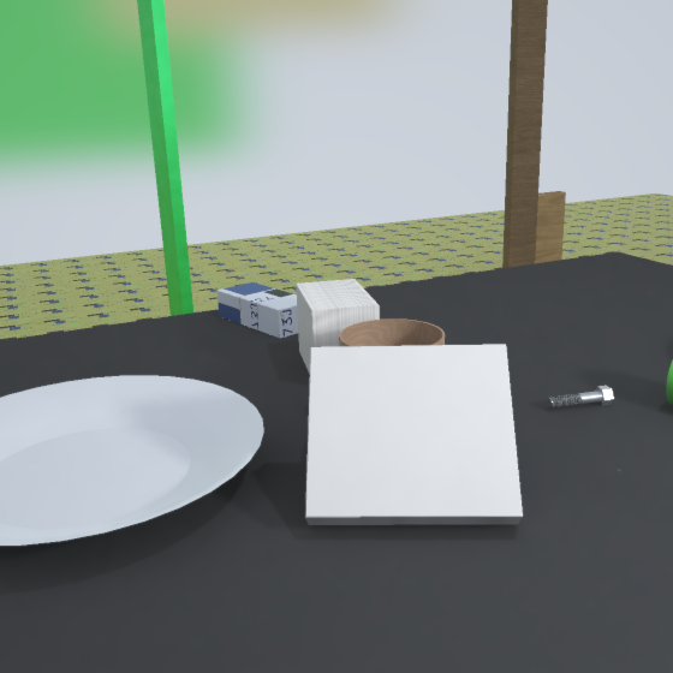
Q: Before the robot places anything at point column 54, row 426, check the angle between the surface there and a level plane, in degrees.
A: 20
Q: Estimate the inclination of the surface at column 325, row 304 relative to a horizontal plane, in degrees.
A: 2
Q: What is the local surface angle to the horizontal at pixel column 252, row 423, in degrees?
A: 26
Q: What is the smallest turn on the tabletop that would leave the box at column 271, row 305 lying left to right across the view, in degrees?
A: 49
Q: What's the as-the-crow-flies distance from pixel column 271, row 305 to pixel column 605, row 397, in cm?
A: 31.7
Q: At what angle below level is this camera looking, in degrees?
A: 18
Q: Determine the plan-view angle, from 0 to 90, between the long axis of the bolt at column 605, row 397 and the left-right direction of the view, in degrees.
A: 13
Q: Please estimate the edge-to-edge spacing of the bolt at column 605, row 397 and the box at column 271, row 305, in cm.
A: 26.7
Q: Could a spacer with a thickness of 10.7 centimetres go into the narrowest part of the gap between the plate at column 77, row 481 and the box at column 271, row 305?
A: yes
